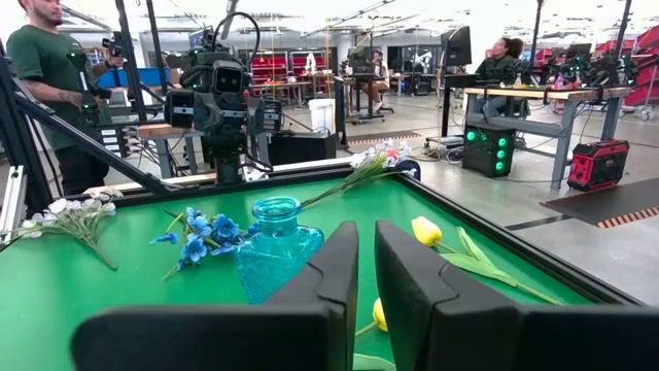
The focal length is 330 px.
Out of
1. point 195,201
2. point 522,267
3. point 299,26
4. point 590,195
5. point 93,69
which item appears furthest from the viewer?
point 299,26

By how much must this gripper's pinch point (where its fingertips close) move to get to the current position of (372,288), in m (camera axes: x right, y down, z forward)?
(0.040, 0.106, 0.283)

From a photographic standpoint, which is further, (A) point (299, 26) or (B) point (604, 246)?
(A) point (299, 26)

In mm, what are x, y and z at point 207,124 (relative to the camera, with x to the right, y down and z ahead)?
(-193, -92, 528)

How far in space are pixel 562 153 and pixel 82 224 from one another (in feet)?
11.632

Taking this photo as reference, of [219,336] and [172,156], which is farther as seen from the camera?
[172,156]

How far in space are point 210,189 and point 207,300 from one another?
1.252 ft

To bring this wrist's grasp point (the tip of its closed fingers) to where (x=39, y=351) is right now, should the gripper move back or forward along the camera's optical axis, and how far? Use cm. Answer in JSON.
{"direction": "forward", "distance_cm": 20.9}

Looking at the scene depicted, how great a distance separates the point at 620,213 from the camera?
2.516 meters

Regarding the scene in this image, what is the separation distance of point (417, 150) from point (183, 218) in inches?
160.63

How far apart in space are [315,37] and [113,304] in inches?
190.09

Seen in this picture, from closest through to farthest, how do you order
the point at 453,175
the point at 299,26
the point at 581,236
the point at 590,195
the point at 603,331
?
1. the point at 603,331
2. the point at 581,236
3. the point at 590,195
4. the point at 453,175
5. the point at 299,26

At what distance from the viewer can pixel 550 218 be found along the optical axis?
2491 mm

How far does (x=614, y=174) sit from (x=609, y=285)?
11.371 ft

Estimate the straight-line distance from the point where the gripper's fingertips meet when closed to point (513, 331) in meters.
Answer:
0.071

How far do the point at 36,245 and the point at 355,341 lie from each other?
545 millimetres

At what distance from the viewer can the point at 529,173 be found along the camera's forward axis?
11.311ft

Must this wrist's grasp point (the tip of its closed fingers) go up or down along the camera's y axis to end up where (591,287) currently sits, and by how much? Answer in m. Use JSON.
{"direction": "down", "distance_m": 0.095}

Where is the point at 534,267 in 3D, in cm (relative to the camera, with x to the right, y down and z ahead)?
(25.8, 10.7, 41.6)

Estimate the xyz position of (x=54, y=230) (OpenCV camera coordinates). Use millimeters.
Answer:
(-472, 82, 568)

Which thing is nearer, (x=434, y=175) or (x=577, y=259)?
(x=577, y=259)

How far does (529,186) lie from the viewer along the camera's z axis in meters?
3.154

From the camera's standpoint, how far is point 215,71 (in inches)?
21.86

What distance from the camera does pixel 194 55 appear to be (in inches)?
24.28

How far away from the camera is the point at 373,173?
0.764 meters

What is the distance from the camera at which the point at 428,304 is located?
0.062 m

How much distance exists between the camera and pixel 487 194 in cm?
302.8
